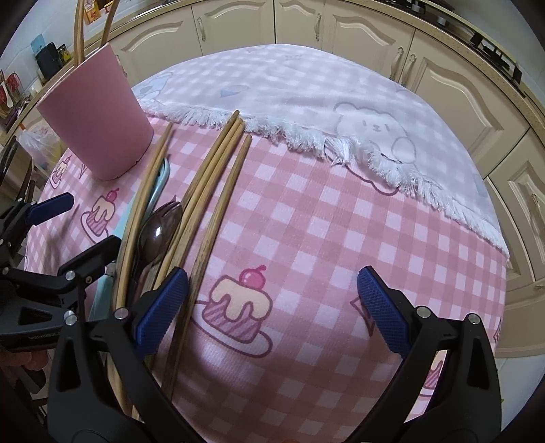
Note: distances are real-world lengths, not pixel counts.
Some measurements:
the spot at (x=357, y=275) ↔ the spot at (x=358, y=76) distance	0.23 m
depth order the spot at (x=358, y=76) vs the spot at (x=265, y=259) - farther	the spot at (x=358, y=76)
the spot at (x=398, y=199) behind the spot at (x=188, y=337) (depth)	0.03 m
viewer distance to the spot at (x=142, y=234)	0.12 m
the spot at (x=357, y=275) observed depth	0.11 m
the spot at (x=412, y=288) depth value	0.11 m
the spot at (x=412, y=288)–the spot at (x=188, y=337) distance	0.14 m
